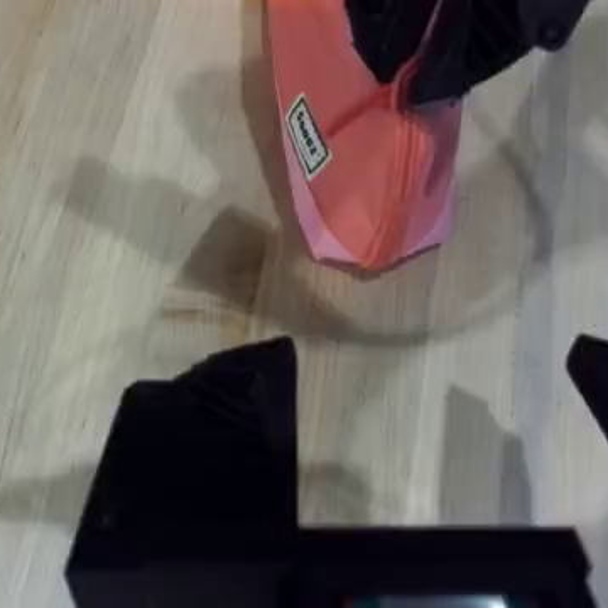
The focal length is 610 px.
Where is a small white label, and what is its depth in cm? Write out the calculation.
Location: (311, 149)
Edges: (294, 102), (319, 169)
Apparent span = sqrt((319 - 294)^2 + (169 - 102)^2) = 72 px
True span ≈ 3.6 cm
Depth = focal length * true span / apparent span = 610 * 3.6 / 72 = 30.5 cm
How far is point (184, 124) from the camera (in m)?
0.337
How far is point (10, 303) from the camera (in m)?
0.298
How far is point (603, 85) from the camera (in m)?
0.381
